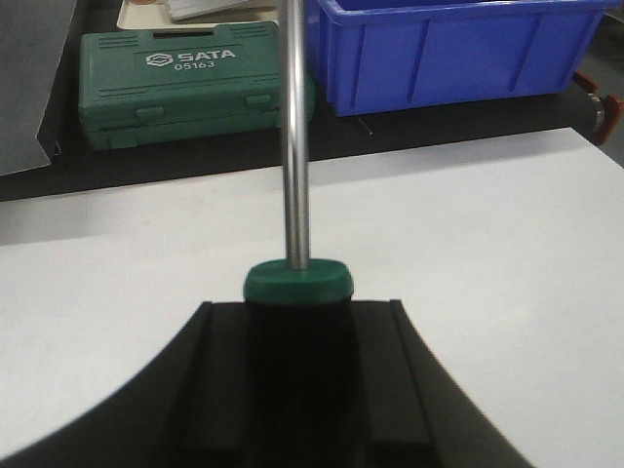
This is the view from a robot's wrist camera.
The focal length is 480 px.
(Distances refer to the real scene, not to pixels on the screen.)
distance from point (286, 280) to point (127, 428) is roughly 0.040 meters
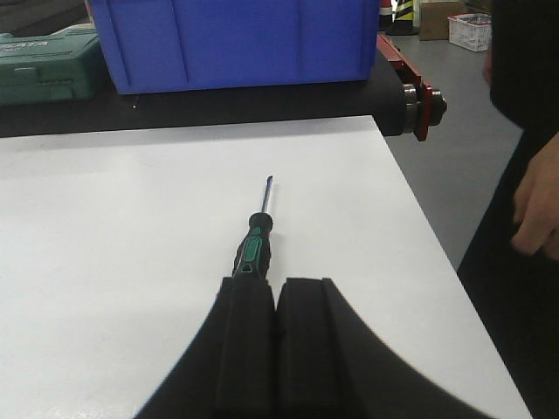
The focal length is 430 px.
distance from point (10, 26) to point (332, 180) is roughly 1.032 meters
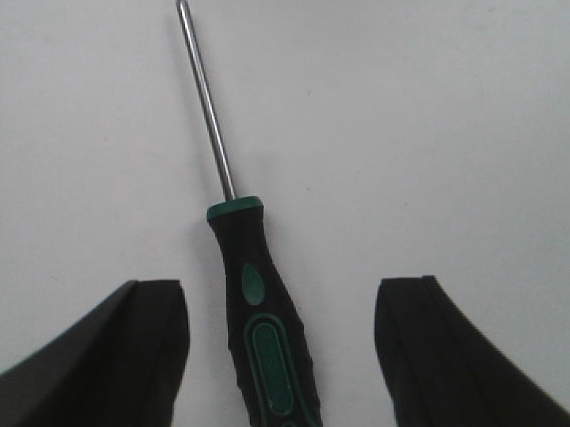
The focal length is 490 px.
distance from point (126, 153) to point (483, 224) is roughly 0.173 meters
